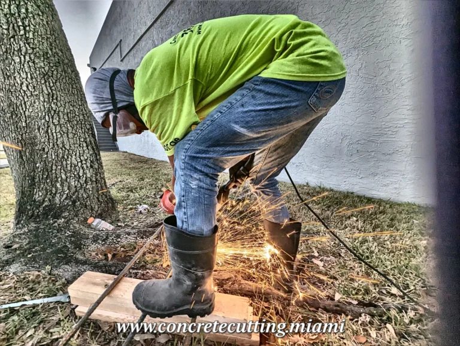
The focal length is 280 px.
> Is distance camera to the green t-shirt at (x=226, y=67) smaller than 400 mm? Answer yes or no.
no
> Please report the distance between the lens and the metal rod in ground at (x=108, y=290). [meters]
The metal rod in ground at (x=108, y=290) sits about 1.141 m away.
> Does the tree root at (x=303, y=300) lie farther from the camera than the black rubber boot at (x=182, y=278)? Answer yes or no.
yes
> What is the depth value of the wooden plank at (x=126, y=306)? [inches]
Roughly 43.9 in.
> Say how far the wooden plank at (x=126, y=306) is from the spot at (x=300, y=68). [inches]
Best guess: 42.5 in.
